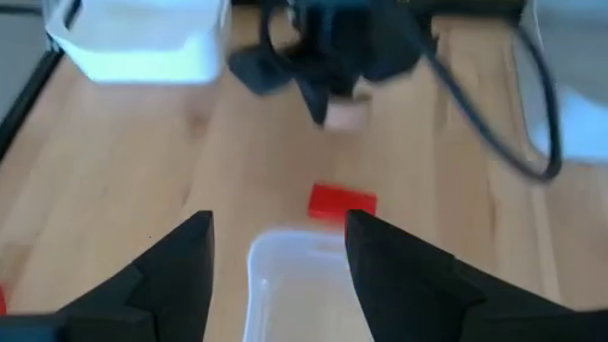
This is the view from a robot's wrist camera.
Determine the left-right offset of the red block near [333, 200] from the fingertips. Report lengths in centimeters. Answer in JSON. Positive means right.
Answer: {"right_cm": 7.0}
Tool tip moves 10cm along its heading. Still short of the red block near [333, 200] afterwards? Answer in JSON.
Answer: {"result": true}
